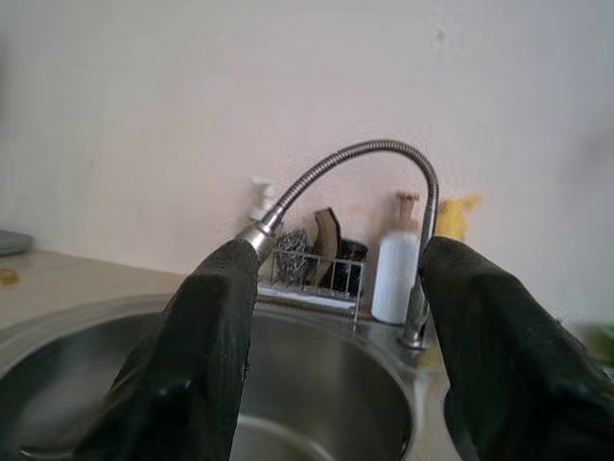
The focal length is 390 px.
If you measured straight from the spot at pixel <294, 233> to the spot at pixel <424, 435> with a ruler, what would you get? (Unit: cm) Leave out the unit. -> 34
If you measured straight from the spot at pixel <399, 438> to the spot at pixel <346, 300> with a ruler, what would you get? (Unit: cm) Leave out the unit. -> 24
If you measured straight from the spot at pixel <574, 284> to the spot at pixel <366, 145> with a ruler, what would you get? (Unit: cm) Leave out the unit. -> 39
Tell me the distance from the camera to the spot at pixel <346, 300>. (Unit: cm) Leave out the unit. -> 57
how far away is the spot at pixel <366, 145> from the camera in this shot
(Unit: cm) Leave out the unit. -> 46
what depth is the spot at pixel <424, 435> at
(Unit: cm) Leave out the unit. -> 31
Tell me which of the spot at pixel <400, 222> and the spot at pixel <399, 438> sits nearer to the lens. -> spot at pixel <399, 438>
Estimate how far from the lens the spot at pixel <294, 233> is. (Unit: cm) Leave out the unit. -> 58
